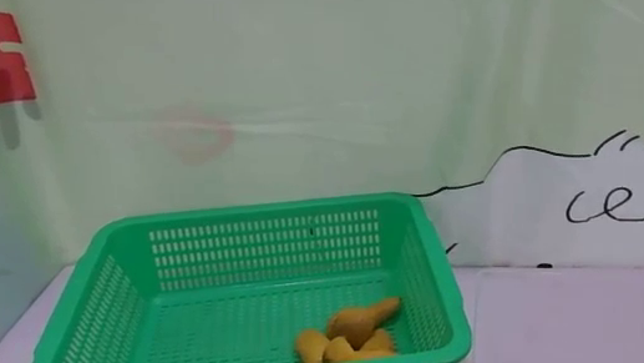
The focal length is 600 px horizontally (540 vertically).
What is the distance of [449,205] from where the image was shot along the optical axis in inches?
25.84

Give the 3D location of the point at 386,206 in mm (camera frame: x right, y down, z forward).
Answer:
(75, 31, 678)

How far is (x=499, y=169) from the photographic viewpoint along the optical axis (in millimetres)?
618

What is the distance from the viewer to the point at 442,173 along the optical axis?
62.3cm

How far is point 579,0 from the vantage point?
0.496m

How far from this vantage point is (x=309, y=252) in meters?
0.703

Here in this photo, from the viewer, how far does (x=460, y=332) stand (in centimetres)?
48.9

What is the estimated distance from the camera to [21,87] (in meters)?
0.653

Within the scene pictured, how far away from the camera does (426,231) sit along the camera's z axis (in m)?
0.614

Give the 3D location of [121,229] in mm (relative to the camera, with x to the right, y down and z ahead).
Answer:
(-207, 54, 667)

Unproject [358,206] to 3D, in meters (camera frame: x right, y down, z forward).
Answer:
(0.043, 0.032, 0.685)

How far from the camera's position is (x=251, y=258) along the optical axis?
70.3 cm
